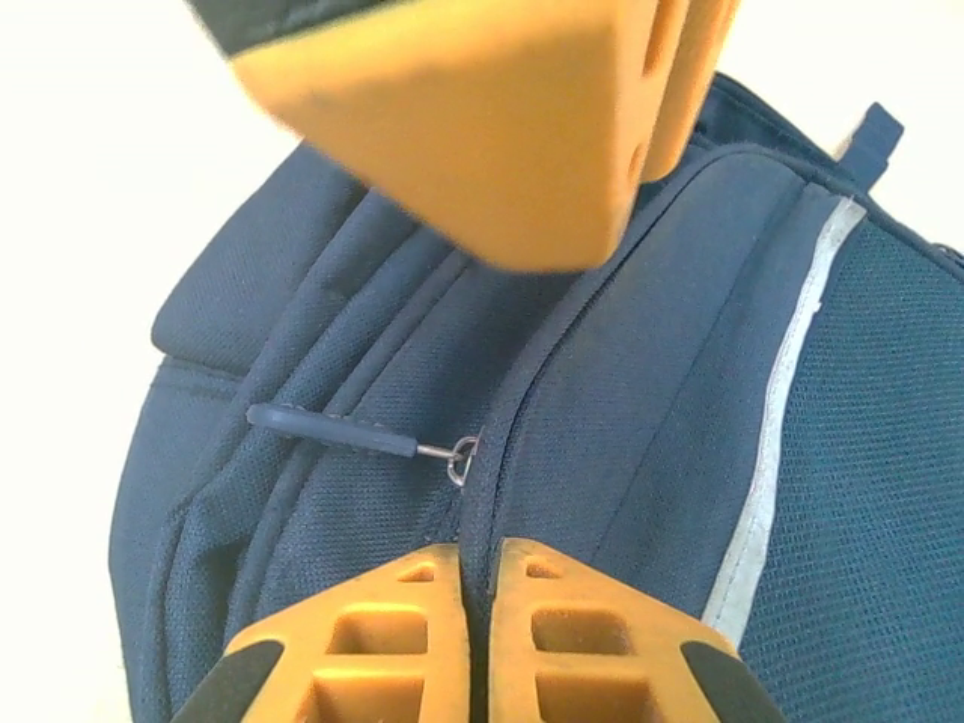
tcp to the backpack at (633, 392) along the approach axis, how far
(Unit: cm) 4.8 centimetres
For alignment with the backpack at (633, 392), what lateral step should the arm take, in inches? 1.3 inches right
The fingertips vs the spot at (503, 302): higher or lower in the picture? lower
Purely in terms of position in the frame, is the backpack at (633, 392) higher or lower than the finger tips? higher
